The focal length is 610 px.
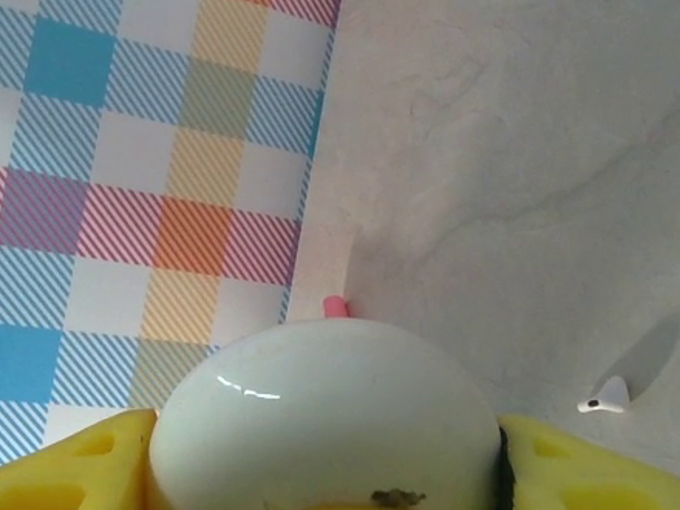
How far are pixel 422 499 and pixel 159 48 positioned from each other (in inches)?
28.85

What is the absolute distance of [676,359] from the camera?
11.19 inches

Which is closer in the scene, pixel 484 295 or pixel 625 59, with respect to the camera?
pixel 625 59

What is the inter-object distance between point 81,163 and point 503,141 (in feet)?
1.62

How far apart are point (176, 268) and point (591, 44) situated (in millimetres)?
539

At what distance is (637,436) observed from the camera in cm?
29.6

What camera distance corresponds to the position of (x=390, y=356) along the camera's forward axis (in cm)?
7.8

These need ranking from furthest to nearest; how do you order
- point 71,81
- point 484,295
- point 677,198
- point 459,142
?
1. point 71,81
2. point 459,142
3. point 484,295
4. point 677,198

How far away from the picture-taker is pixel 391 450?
0.07m

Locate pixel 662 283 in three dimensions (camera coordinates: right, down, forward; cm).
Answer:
(15.3, 1.3, 29.5)

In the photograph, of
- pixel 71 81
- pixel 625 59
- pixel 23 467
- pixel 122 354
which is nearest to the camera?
pixel 23 467

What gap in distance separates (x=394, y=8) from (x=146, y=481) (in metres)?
0.59

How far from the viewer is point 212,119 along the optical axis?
74.5cm

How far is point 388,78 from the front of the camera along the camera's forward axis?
0.59 metres

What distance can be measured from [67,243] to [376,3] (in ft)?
1.44

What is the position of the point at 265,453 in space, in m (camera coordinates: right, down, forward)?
(-0.009, 0.023, 0.072)

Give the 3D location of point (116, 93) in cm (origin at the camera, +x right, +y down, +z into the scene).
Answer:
(-26.4, -19.1, 69.6)

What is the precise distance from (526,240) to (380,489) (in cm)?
33.3

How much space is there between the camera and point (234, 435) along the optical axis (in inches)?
2.86

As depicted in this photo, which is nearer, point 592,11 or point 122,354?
point 592,11

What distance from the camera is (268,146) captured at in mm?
777

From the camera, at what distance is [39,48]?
657 mm

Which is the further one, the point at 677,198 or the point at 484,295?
the point at 484,295
